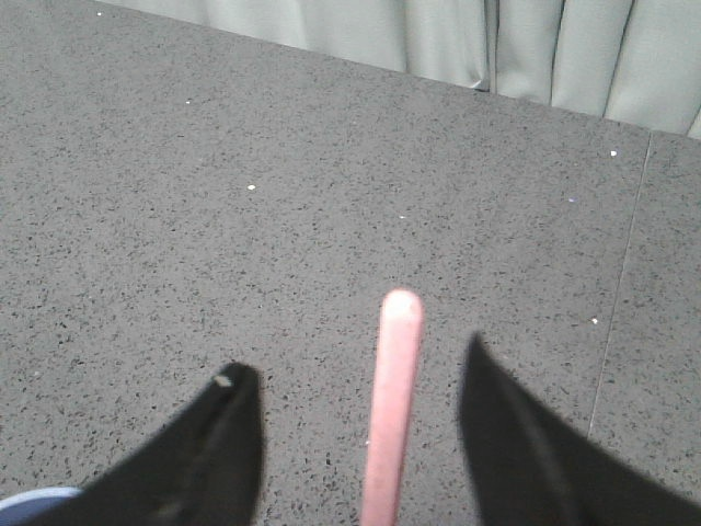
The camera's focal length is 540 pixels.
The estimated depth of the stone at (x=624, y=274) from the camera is 37.0 centimetres.
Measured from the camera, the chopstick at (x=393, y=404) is 10.3 centimetres away.
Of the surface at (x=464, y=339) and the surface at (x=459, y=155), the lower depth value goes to the surface at (x=464, y=339).
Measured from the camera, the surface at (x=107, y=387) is 31.7 centimetres away.
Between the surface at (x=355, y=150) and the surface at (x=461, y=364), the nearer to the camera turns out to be the surface at (x=461, y=364).
